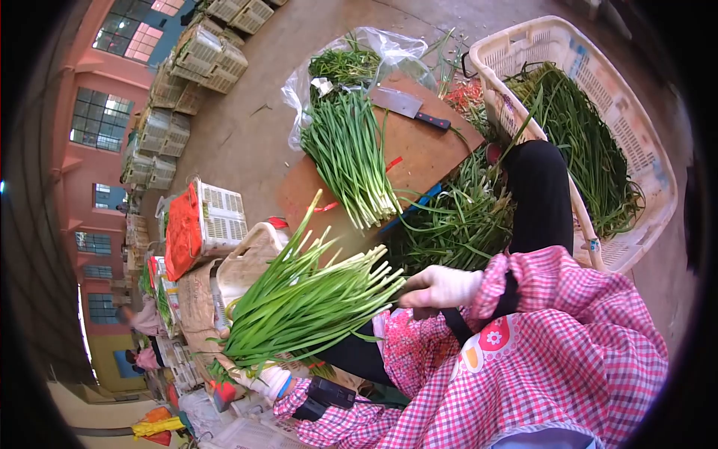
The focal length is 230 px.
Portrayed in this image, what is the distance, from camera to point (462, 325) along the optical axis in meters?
0.36

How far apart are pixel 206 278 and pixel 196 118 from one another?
7.957 ft

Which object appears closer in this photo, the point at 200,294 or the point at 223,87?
the point at 200,294

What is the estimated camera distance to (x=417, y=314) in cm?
35.4

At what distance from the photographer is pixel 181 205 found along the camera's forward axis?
4.092ft

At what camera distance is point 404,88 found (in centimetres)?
59.0

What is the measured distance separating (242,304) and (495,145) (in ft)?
2.87

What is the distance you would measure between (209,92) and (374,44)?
231.5 cm

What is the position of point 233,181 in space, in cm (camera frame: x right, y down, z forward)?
(-90.0, -28.9, 157.0)

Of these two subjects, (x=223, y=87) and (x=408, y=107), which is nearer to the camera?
(x=408, y=107)

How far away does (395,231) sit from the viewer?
70.6 centimetres

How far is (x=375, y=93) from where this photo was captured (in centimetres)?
64.0

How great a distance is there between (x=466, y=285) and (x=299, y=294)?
234mm

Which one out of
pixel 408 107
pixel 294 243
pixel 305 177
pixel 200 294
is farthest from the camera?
pixel 200 294

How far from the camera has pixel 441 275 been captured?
313 millimetres

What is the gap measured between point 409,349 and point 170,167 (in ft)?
12.14

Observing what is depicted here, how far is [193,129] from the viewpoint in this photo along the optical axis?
2284mm

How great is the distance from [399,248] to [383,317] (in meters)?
0.25

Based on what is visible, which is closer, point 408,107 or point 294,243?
point 294,243

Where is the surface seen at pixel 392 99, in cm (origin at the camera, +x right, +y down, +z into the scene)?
(12.2, -35.3, 60.4)

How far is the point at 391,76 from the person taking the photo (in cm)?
61.5

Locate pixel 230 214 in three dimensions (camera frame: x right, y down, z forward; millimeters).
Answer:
(-751, -30, 1289)

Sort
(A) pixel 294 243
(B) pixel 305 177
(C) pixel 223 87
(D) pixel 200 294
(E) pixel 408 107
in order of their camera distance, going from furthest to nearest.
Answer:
(C) pixel 223 87 → (D) pixel 200 294 → (B) pixel 305 177 → (E) pixel 408 107 → (A) pixel 294 243
